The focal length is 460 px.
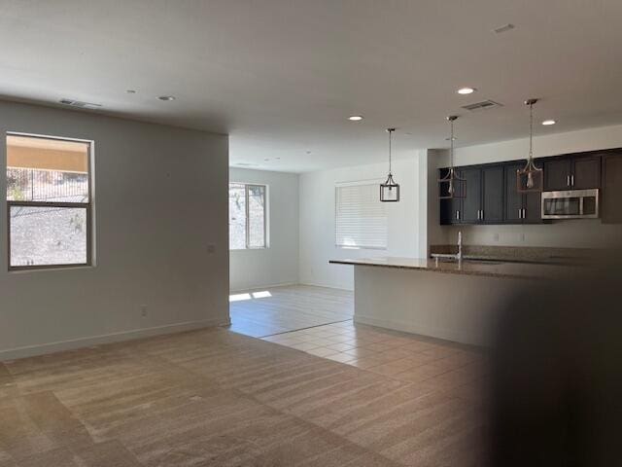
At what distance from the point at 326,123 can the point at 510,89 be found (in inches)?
83.6

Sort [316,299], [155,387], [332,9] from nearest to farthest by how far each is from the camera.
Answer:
[332,9] → [155,387] → [316,299]

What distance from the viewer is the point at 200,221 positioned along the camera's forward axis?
6039 mm

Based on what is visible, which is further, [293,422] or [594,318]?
[293,422]

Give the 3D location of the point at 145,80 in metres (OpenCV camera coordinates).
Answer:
(-1.40, -1.30, 3.93)

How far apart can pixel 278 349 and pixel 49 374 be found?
7.11 feet

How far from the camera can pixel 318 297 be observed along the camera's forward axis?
28.4ft

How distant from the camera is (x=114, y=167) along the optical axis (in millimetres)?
5293

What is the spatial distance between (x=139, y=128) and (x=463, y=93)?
11.9ft

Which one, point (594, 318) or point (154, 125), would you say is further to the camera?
point (154, 125)

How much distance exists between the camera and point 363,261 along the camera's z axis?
608 centimetres

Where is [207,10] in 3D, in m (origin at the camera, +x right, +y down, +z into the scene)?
(-0.60, -1.29, 2.68)

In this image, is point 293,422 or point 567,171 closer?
point 293,422

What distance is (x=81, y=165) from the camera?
520 centimetres

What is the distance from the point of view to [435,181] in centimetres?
747

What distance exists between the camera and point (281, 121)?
5438 mm

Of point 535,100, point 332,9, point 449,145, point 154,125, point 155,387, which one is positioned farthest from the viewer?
point 449,145

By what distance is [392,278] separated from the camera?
5.98m

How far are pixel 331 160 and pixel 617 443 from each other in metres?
8.42

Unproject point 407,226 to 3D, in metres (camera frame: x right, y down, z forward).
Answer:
(1.78, -0.13, 8.53)

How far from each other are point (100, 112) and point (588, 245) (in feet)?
17.9

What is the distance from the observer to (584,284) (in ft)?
1.33

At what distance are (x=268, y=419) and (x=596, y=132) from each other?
5405mm
